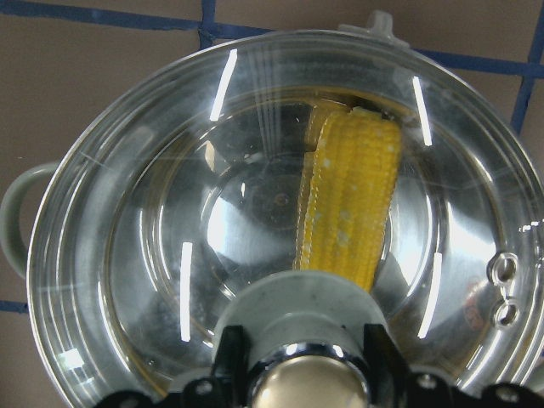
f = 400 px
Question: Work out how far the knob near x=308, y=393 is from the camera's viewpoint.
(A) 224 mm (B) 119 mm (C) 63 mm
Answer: (B) 119 mm

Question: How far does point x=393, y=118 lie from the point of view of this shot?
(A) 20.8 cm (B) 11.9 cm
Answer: (A) 20.8 cm

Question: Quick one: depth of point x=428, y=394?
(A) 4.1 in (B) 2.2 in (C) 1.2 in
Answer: (A) 4.1 in

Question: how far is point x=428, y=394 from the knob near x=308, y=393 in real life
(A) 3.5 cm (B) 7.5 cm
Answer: (A) 3.5 cm

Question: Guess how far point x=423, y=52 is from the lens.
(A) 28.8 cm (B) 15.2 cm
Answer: (A) 28.8 cm

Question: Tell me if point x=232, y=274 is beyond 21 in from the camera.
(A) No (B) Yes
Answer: (A) No

